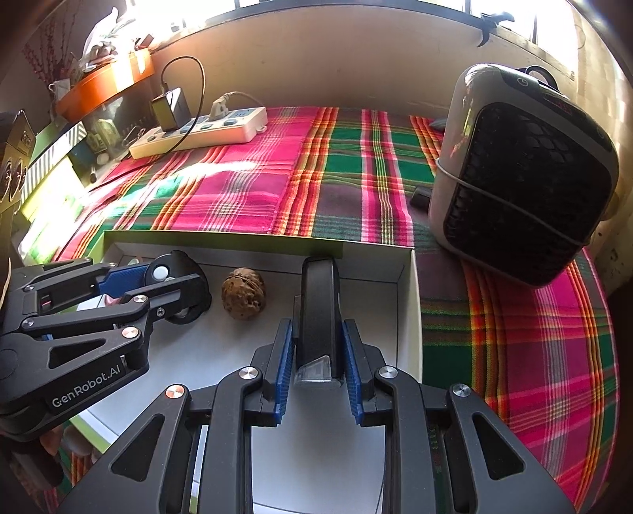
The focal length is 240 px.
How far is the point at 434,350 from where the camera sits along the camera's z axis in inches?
4.74

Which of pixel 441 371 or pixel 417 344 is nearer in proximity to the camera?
pixel 417 344

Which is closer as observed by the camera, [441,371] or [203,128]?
[441,371]

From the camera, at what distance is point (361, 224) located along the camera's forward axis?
0.177 metres

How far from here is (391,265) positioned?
13.1cm

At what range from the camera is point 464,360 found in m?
0.114

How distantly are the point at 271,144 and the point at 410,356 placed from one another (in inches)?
10.55

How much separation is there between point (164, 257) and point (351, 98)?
0.407 metres

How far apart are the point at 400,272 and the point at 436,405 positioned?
83 millimetres

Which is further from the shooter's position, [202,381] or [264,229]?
[264,229]

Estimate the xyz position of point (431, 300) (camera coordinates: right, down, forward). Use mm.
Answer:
(72, 22, 138)

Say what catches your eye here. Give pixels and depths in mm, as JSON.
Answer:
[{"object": "brown walnut", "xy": [242, 291], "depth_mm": 118}, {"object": "white power strip", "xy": [202, 133], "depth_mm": 268}]

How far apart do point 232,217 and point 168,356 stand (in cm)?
11.9

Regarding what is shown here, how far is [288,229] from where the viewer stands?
0.585 feet

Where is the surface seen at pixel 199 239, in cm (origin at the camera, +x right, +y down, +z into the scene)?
(-7.2, -1.6, 13.9)

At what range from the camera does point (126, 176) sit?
0.283 metres

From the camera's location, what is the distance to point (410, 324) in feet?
0.356

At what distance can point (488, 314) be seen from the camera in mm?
127
